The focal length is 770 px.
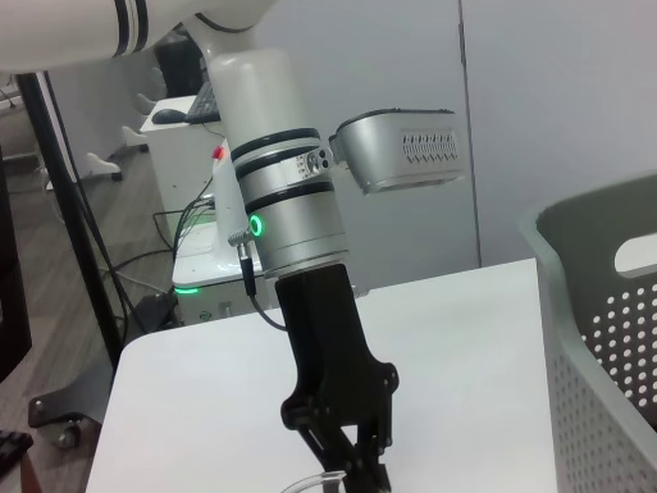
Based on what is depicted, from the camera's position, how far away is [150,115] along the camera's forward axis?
219.4cm

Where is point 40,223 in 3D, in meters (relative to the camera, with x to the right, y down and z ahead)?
(-1.184, -0.095, 3.224)

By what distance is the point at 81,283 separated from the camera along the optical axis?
8.615 ft

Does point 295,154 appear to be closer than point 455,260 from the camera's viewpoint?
Yes

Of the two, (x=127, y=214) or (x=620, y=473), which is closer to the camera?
(x=620, y=473)

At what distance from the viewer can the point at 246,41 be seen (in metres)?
0.465

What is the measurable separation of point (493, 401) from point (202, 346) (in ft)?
0.923

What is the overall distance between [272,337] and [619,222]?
0.358 meters

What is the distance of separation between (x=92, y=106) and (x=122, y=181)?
344mm

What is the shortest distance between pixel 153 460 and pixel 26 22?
347mm

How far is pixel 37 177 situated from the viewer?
3.806 m

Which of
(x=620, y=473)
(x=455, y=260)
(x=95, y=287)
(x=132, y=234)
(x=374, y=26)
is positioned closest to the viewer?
(x=620, y=473)

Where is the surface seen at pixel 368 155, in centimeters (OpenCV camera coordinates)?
(2.2, -5.1, 43.7)

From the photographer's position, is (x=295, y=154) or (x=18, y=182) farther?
(x=18, y=182)

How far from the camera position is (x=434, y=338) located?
26.51 inches

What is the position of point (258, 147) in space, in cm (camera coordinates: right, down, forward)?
(-4.0, -5.7, 44.3)

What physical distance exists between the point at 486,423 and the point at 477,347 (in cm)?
9.7

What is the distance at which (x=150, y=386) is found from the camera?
68.4cm

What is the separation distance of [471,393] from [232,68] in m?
0.310

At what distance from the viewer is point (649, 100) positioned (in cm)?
75.4

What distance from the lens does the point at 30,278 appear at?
2.748m

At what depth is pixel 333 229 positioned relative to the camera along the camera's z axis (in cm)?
44.8

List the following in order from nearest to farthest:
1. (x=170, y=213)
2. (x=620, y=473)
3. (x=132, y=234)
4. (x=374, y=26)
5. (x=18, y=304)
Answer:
(x=620, y=473) < (x=374, y=26) < (x=18, y=304) < (x=170, y=213) < (x=132, y=234)
